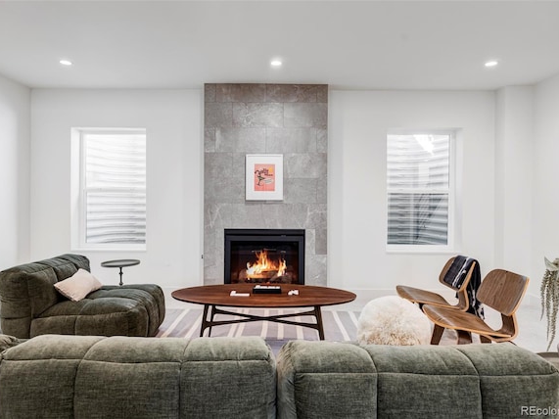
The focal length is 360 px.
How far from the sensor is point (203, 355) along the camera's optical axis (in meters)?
0.91

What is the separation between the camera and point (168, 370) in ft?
2.87

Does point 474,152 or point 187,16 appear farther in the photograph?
point 474,152

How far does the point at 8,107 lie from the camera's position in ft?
14.2

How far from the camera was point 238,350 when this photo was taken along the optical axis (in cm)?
93

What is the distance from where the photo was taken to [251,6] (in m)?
2.75

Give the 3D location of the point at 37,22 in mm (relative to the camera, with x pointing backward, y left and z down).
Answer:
(-2960, 2004, -1553)

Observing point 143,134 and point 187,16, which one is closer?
point 187,16

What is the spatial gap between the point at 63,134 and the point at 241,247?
9.14 feet

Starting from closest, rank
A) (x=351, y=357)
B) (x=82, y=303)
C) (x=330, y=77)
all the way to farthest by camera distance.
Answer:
(x=351, y=357), (x=82, y=303), (x=330, y=77)

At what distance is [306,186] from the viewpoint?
15.0 feet

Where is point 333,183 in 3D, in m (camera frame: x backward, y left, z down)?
(-4.75, -0.70, -0.34)

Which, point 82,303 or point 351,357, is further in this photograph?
point 82,303

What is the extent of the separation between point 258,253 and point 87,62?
2.90 metres

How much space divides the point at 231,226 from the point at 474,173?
127 inches

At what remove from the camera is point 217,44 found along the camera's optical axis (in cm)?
342

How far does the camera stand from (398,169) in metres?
4.96

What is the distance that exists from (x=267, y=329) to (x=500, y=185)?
11.4 feet

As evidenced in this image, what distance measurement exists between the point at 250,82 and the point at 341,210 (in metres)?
2.00

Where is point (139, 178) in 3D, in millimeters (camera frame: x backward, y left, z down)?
(-4906, 1912, -421)

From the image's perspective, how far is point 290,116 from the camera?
4.58 metres

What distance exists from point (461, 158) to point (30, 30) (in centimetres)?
494

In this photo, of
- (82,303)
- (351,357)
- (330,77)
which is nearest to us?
(351,357)
